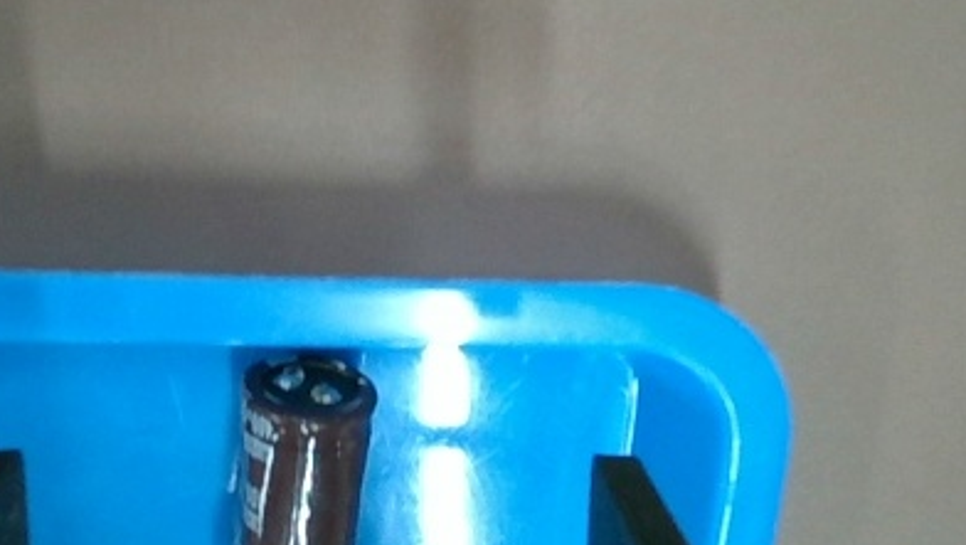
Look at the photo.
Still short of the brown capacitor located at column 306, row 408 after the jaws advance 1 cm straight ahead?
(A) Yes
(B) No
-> (A)
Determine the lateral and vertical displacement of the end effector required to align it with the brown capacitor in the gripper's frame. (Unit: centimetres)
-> 0.2 cm left, 0.6 cm up
